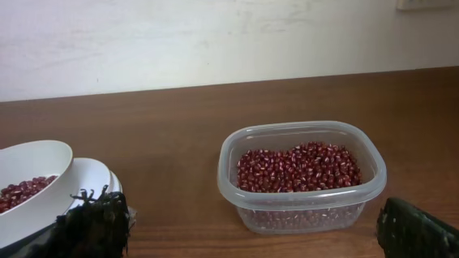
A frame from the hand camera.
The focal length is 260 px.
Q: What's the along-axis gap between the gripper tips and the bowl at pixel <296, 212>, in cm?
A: The bowl at pixel <296, 212>: 10.9 centimetres.
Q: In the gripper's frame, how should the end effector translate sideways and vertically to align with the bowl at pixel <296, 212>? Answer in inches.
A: It's 1.4 inches to the right and 4.5 inches down in the gripper's frame.
